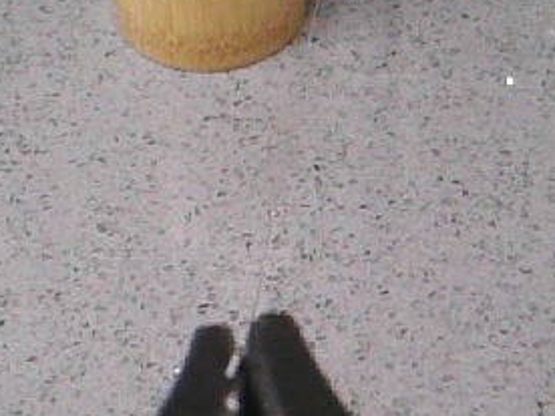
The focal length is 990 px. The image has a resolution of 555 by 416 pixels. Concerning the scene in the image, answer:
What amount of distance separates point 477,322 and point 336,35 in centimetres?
13.1

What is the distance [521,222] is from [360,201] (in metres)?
0.054

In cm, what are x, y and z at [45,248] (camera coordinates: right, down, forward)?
(-7.7, 1.3, 32.6)

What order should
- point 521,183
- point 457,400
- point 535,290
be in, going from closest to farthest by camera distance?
1. point 457,400
2. point 535,290
3. point 521,183

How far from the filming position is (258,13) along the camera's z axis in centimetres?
35.2

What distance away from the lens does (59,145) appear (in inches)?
13.80

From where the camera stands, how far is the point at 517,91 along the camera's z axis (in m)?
0.371

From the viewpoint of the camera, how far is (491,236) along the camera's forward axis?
33.4 centimetres

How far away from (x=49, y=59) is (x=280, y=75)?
89 millimetres

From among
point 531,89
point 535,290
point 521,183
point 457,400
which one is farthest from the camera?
point 531,89

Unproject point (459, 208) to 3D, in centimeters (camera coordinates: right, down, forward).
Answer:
(6.2, 0.0, 34.0)

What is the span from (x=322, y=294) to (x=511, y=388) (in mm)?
63

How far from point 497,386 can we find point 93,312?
0.411ft

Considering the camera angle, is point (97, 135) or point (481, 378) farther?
point (97, 135)

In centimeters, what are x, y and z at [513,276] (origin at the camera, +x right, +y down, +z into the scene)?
(7.6, 2.2, 32.6)

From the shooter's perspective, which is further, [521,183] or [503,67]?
[503,67]

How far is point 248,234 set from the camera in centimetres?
33.2

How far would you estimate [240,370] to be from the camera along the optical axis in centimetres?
10.1

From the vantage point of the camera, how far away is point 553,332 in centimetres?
31.5

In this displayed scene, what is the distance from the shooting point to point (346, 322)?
1.032 ft

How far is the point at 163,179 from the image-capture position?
1.126 ft

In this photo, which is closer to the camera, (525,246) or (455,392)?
(455,392)
